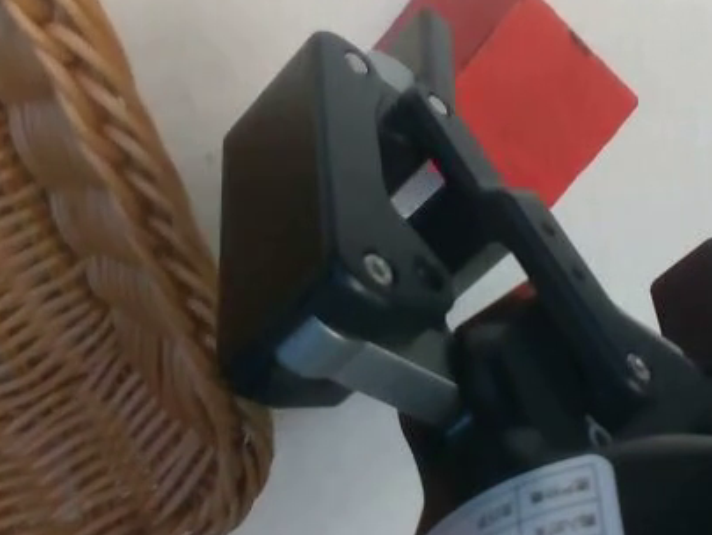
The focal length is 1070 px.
From the viewpoint of this photo, the cube located at column 524, row 81 is twenty-seven centimetres away.
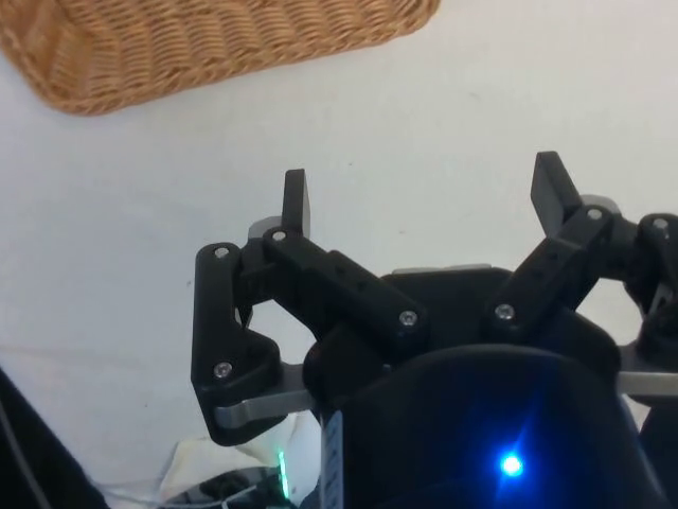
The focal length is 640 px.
From the viewpoint of this photo, the basket located at column 202, row 44 is forty-seven centimetres away.
